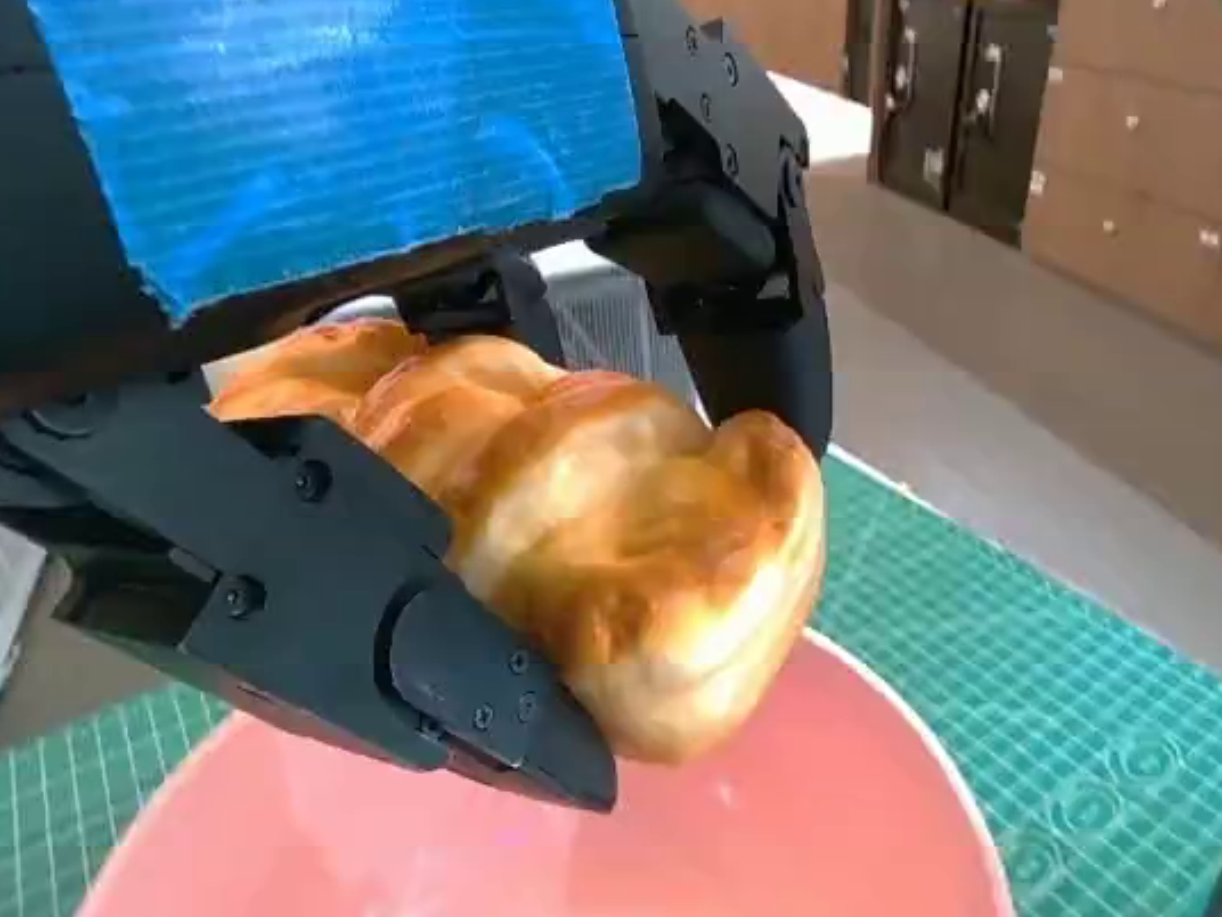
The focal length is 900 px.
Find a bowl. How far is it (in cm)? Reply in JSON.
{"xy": [819, 854], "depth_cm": 24.4}
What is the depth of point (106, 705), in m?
0.367
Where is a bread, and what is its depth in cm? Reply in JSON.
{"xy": [644, 537], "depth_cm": 12.3}
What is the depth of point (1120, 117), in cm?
221.7
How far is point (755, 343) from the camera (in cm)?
14.9
